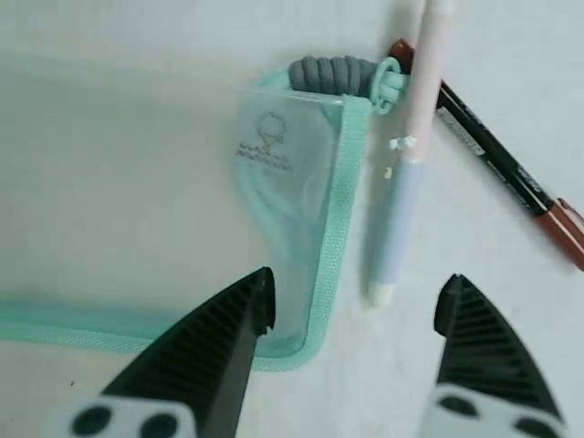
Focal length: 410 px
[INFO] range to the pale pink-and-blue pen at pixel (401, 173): 19.0 centimetres
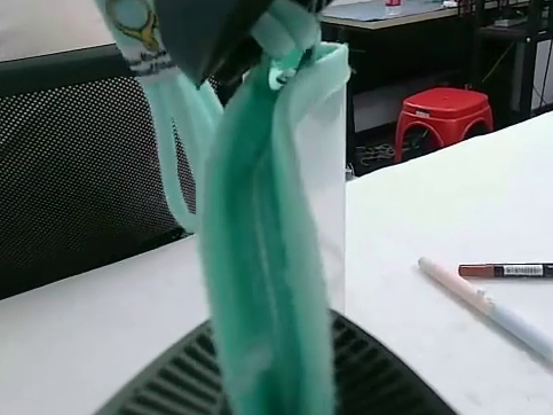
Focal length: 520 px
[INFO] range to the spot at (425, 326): 41.1 centimetres
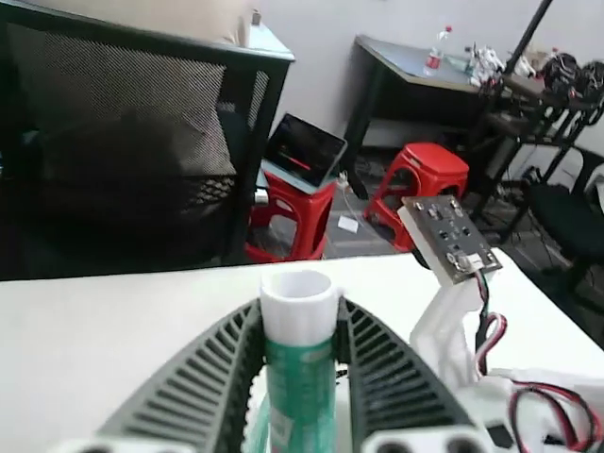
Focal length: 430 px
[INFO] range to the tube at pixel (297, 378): 12.0 centimetres
